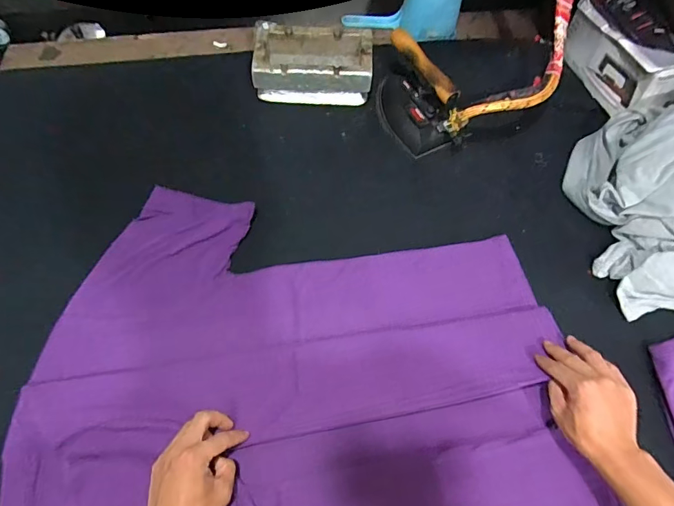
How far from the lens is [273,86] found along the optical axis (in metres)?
0.833

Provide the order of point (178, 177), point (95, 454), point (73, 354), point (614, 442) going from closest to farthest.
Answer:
point (614, 442), point (95, 454), point (73, 354), point (178, 177)

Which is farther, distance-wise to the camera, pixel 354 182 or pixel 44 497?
pixel 354 182

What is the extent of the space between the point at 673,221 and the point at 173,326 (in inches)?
30.19

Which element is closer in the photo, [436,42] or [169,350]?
[169,350]

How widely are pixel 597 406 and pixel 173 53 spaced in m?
1.016

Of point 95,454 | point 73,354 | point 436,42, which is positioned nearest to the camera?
point 95,454

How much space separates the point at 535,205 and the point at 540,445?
15.65 inches

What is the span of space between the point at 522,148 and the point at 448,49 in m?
0.348

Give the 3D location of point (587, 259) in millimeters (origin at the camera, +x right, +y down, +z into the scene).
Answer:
(409, 10, 725)

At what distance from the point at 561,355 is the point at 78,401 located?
2.054 feet

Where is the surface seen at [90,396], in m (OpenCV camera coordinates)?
(-0.320, 0.186, 0.576)

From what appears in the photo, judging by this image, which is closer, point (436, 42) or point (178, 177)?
point (178, 177)

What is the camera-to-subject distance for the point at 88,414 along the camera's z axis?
0.565m

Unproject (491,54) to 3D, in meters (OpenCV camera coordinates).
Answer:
(0.344, -0.443, 0.991)

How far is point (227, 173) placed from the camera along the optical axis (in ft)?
2.542

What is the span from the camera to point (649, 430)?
2.018ft

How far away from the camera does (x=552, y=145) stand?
82.1cm

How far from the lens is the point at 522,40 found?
3.238ft

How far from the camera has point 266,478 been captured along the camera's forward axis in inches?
21.56

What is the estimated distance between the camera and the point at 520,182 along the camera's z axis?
800mm

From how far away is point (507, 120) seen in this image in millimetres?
839
